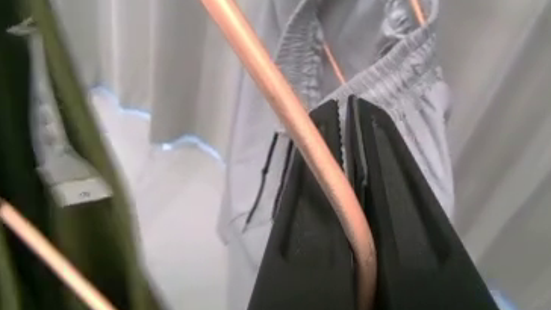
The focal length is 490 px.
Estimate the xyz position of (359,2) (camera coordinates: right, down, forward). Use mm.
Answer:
(78, -142, 443)

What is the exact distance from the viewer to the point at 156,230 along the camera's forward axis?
138.2cm

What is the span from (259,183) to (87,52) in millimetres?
1217

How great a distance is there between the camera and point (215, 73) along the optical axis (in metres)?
1.410

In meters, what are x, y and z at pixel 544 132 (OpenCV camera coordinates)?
(0.570, -0.049, 1.004)

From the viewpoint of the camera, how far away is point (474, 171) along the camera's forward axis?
1.148 meters

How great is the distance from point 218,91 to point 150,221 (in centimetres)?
41.8

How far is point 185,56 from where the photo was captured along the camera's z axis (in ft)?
4.575

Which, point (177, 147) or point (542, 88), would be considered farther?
point (177, 147)

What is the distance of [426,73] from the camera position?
32.0 cm

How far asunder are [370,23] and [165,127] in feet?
3.975

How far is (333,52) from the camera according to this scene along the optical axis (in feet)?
1.563

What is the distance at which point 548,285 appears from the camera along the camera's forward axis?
1277 millimetres

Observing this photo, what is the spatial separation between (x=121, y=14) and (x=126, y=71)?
20.3 centimetres

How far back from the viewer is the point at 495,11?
0.907m

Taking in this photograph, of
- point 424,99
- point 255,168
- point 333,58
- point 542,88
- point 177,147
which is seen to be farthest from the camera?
point 177,147

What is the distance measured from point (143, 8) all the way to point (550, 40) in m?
1.049

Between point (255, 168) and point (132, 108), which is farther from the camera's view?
point (132, 108)

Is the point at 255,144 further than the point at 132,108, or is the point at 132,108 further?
the point at 132,108

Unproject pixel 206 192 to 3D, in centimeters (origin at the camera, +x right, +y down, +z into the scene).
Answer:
(-20.9, 11.1, 151.0)

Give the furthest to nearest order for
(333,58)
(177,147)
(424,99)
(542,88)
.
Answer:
(177,147) → (542,88) → (333,58) → (424,99)

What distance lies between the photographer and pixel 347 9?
1.491 ft

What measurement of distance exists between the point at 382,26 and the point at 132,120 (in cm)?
139.5
